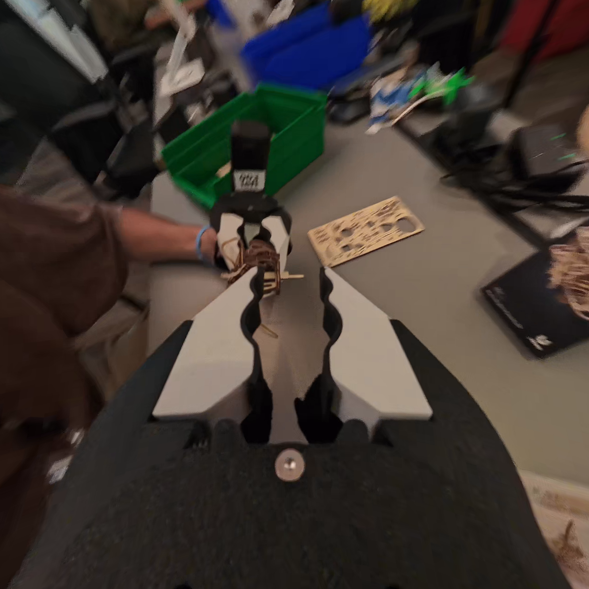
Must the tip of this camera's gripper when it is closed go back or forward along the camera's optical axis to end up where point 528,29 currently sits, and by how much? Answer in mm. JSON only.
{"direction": "forward", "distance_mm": 1451}

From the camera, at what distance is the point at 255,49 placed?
2.261 ft

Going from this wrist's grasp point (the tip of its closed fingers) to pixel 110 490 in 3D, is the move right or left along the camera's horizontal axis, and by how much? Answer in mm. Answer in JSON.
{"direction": "left", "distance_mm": 36}

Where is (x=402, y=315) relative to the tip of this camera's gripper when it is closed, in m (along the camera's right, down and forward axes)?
(0.146, 0.043, 0.180)

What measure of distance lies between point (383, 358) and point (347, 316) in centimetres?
2.2

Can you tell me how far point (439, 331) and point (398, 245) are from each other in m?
0.147

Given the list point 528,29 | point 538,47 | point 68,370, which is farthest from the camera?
point 528,29

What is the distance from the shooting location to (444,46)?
811 millimetres

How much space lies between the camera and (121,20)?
4.489 ft

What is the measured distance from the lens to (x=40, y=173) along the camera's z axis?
2.491m

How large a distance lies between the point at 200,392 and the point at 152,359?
2.2 centimetres

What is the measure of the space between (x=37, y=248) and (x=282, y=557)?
1.614 ft

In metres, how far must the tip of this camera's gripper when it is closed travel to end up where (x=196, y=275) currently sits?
0.349

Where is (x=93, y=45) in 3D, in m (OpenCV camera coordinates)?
(-1.134, -1.405, 1.393)

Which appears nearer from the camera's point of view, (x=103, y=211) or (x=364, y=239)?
(x=364, y=239)

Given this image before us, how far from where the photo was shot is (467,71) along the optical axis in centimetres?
88.9

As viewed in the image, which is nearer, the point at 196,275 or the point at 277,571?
the point at 277,571

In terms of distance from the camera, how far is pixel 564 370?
0.866ft

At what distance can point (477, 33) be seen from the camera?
0.953 meters

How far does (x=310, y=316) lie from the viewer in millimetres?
361

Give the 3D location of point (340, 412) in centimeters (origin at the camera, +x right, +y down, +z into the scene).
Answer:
(1.3, 3.4, 7.1)

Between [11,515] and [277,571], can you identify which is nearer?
[277,571]

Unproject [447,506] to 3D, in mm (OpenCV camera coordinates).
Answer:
(27, 38, 44)

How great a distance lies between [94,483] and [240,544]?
0.110ft

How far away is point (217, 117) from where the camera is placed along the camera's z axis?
53.9 centimetres

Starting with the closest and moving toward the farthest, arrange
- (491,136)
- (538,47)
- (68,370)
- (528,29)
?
(68,370) → (491,136) → (538,47) → (528,29)

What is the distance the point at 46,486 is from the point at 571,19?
2.848 metres
